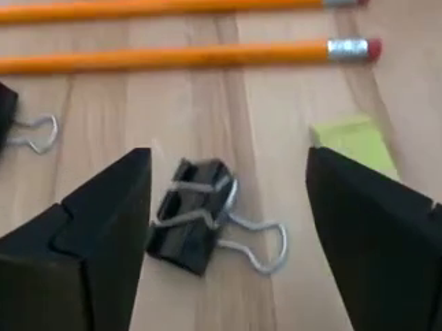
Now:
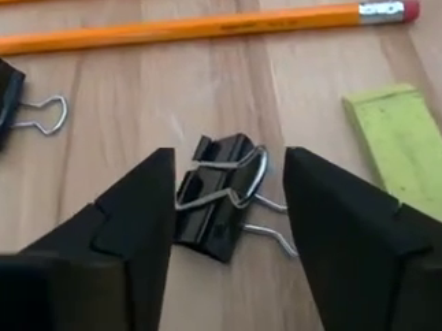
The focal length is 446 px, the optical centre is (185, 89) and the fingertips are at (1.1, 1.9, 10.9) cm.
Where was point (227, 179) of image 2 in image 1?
[204, 200]
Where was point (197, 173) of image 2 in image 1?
[177, 193]
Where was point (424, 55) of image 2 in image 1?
[384, 92]
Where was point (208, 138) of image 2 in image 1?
[187, 161]
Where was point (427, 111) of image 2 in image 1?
[383, 143]
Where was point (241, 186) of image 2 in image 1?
[215, 208]
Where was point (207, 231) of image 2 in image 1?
[184, 247]
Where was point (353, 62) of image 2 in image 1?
[321, 95]
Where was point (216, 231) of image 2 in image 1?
[192, 247]
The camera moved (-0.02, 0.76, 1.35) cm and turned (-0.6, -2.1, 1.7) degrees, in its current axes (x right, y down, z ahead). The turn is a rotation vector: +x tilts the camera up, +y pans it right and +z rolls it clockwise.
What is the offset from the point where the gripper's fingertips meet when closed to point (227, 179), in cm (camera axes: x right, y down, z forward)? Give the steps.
In image 1: (204, 200)
Lens distortion: small
Without the rotation = (204, 200) rotated by (0.6, 2.1, -1.7) degrees = (224, 194)
Disparity in y = 194 − 179 = 15 px
Pixels from centre = 194 − 89 = 105 px
Depth = (focal length × move down − pixels from centre × move ahead) ÷ disparity = (446 × 0.76 − 105 × 1.35) ÷ 15 = (338.96 − 141.75) ÷ 15 = 197.21 ÷ 15 = 13.1 cm
Right of the camera = (x − centre x) × depth ÷ focal length = (227 − 185) × 13.1 ÷ 446 = 1.2 cm
Down from the camera = (y − centre y) × depth ÷ focal length = (179 − 89) × 13.1 ÷ 446 = 2.6 cm
Offset = (right, down, depth) − fingertips = (1.2, 2.6, 13.1) − (1.1, 1.9, 10.9) = (0.1, 0.7, 2.2) cm
Is that point where the fingertips would close? no
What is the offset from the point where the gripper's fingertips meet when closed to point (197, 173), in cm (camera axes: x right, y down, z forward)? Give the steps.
In image 1: (177, 193)
Lens distortion: small
Without the rotation = (177, 193) rotated by (0.6, 2.1, -1.7) degrees = (196, 188)
Disparity in y = 188 − 173 = 15 px
Pixels from centre = 188 − 89 = 99 px
Depth = (focal length × move down − pixels from centre × move ahead) ÷ disparity = (446 × 0.76 − 99 × 1.35) ÷ 15 = (338.96 − 133.65) ÷ 15 = 205.31 ÷ 15 = 13.7 cm
Right of the camera = (x − centre x) × depth ÷ focal length = (197 − 185) × 13.7 ÷ 446 = 0.4 cm
Down from the camera = (y − centre y) × depth ÷ focal length = (173 − 89) × 13.7 ÷ 446 = 2.6 cm
Offset = (right, down, depth) − fingertips = (0.4, 2.6, 13.7) − (1.1, 1.9, 10.9) = (-0.7, 0.7, 2.8) cm
Is that point where the fingertips would close? no
